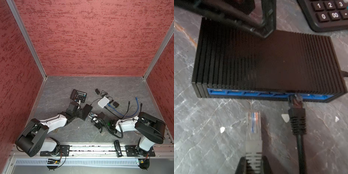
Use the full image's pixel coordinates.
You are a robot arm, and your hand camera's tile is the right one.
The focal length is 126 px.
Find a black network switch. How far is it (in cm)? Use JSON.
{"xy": [268, 62], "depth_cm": 11.6}
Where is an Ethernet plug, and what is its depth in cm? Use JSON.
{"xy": [253, 125], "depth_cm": 9.5}
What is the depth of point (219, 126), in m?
0.113
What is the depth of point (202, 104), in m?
0.117
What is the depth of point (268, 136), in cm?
11.8
